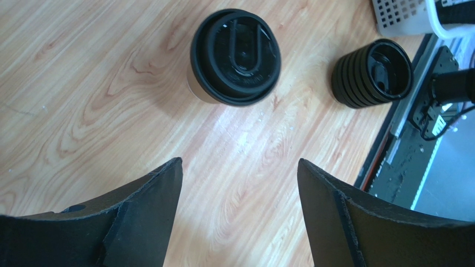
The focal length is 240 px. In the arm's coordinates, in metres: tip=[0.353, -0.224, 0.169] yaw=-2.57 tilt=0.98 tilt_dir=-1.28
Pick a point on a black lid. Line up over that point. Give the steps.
Black lid: pixel (235, 47)
Spot straight below the gripper: (190, 156)
Error right in the picture: about 0.015 m
Error up in the picture: about 0.096 m
Picture right, in the arm's axes = (cos(yaw), sin(yaw)) = (cos(-2.57), sin(-2.57)) = (-0.841, -0.541)
Picture up, in the arm's axes = (-sin(yaw), cos(yaw)) = (0.541, -0.841)
Move = error right * picture right + error up * picture up = 0.015 * (-0.841, -0.541) + 0.096 * (0.541, -0.841) = (0.039, -0.089) m
Goal = tip + move = (0.353, -0.224) + (0.039, -0.089) = (0.392, -0.313) m
Length of the move = sqrt(0.039^2 + (-0.089)^2) = 0.097 m
Lined up before the move (within 0.02 m)? 0.097 >= 0.02, so no
